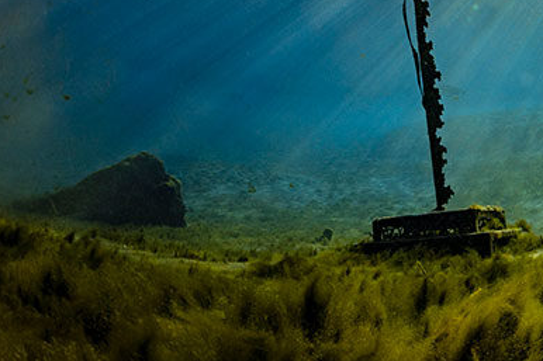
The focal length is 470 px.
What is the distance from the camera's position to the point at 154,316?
2.16 m

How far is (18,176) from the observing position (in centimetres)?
3262

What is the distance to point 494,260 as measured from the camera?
3818mm

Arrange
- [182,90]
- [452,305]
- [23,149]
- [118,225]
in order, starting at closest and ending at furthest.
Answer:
[452,305] < [118,225] < [23,149] < [182,90]

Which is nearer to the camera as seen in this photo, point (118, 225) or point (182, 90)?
point (118, 225)

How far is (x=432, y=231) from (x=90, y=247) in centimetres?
334

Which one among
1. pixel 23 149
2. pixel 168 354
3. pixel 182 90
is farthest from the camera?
pixel 182 90

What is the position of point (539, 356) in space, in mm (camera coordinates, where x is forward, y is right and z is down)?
(1567, 934, 619)

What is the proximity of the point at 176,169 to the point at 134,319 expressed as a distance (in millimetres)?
39894

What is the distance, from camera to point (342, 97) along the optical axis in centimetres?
7609

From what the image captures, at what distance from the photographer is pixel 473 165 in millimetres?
24649

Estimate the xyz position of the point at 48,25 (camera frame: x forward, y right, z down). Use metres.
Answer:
(52.22, -20.52, -15.84)

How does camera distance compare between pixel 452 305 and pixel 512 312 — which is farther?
pixel 452 305

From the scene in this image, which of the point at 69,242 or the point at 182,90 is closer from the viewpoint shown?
the point at 69,242

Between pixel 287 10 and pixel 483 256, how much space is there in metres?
42.5

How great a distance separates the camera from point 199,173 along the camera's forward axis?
37667mm

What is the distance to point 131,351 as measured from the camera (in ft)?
6.10

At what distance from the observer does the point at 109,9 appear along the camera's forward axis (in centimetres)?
4879

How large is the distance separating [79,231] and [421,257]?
933 cm

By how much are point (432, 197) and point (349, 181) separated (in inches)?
345

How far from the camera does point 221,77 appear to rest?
67.2 meters

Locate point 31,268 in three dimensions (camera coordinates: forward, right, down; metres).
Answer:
(2.83, -1.05, 0.37)

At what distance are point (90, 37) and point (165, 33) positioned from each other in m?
7.47
